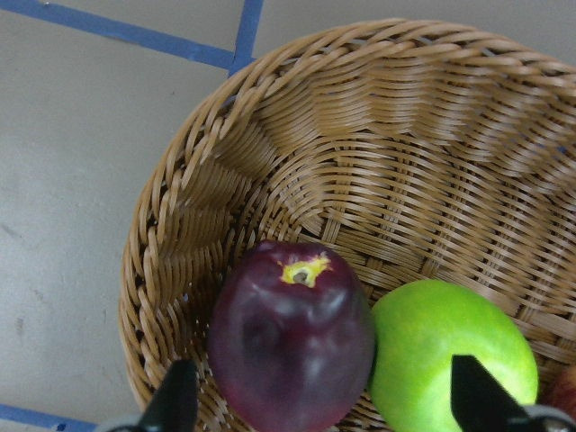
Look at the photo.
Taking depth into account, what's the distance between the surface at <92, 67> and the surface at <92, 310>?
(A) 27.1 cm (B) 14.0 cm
(B) 14.0 cm
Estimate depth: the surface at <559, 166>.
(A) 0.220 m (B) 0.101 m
(A) 0.220 m
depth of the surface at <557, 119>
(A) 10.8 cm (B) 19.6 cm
(B) 19.6 cm
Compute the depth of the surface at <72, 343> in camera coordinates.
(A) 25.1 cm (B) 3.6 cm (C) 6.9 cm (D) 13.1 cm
(A) 25.1 cm
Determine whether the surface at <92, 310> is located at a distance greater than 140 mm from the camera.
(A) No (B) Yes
(B) Yes
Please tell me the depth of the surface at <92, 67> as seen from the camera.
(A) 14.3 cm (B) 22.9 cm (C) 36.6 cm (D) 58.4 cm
(B) 22.9 cm
